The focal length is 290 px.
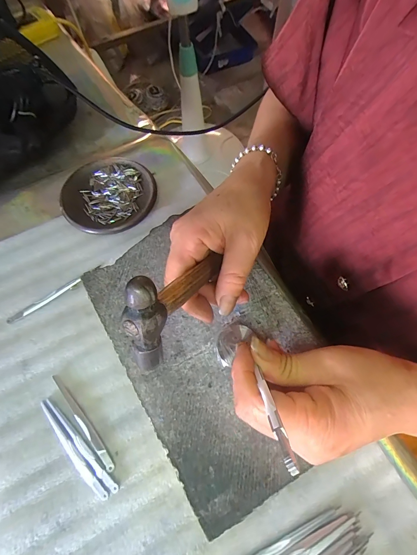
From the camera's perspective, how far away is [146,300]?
156 millimetres

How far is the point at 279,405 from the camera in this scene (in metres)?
0.16

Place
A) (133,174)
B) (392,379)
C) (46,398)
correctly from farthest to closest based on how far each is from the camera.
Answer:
(133,174) → (46,398) → (392,379)

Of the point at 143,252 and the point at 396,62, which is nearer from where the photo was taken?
the point at 396,62

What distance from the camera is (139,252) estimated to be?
0.28m

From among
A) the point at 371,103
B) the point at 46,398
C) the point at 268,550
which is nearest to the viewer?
the point at 371,103

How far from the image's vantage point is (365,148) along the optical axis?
0.20 metres

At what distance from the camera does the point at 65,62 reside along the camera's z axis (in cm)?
54.4

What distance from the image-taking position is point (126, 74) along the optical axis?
1.37m

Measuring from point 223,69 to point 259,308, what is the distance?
4.844ft

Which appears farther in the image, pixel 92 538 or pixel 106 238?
pixel 106 238

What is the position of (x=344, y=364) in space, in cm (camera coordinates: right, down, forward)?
(8.1, 5.2, 17.2)

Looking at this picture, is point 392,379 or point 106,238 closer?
point 392,379

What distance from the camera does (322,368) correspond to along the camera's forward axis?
0.18m

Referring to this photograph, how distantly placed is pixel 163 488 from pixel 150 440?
3.9 centimetres

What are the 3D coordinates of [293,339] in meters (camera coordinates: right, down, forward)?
(0.073, 0.053, 0.248)

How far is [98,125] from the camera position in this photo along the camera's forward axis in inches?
17.01

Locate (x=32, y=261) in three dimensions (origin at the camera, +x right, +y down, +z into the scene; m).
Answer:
(-0.203, -0.019, 0.333)

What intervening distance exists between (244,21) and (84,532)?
176.0cm

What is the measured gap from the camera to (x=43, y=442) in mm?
262

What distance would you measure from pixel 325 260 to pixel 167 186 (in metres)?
0.23

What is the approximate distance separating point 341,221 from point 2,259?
35.7cm

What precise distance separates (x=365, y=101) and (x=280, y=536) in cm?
33.7
